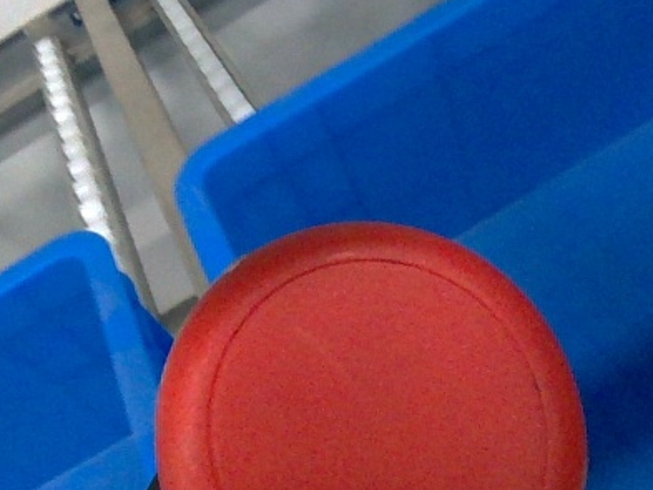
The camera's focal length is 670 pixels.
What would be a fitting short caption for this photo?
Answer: Round red object above blue bins
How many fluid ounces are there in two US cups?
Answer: 16 fluid ounces
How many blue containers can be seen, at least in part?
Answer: Two
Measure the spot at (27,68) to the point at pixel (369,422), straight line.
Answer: roughly 0.954 m
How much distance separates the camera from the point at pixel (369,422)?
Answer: About 0.058 m.
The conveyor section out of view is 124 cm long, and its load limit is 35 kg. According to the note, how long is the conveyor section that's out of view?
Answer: 124 cm
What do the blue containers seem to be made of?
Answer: They seem to be made of plastic.
